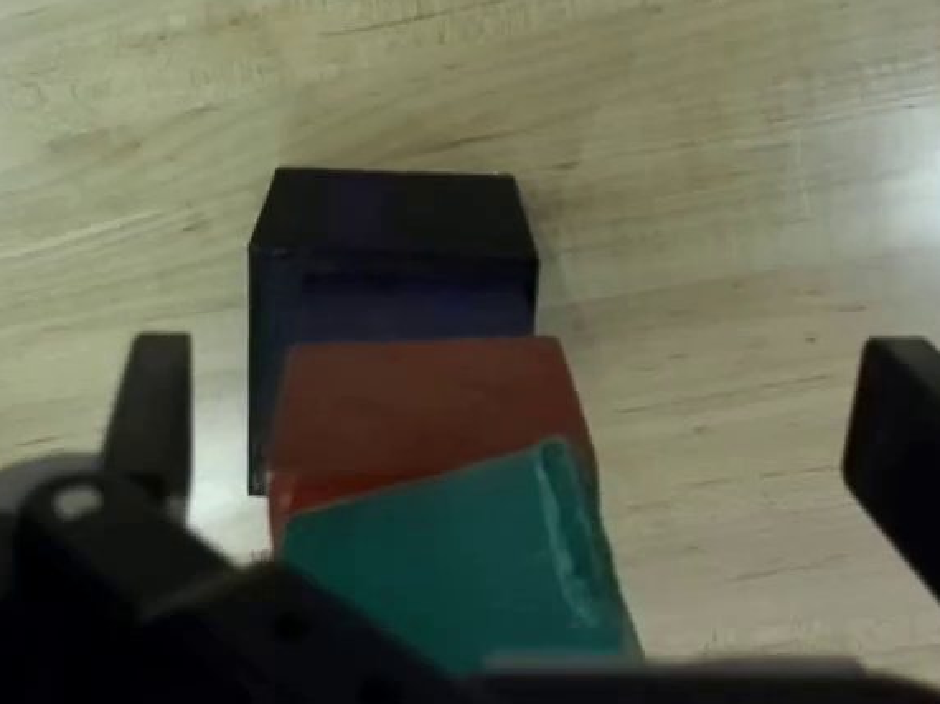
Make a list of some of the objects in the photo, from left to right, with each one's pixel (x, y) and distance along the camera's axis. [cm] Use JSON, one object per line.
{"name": "dark blue block", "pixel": [337, 254], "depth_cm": 27.4}
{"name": "teal block", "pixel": [470, 566], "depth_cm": 15.1}

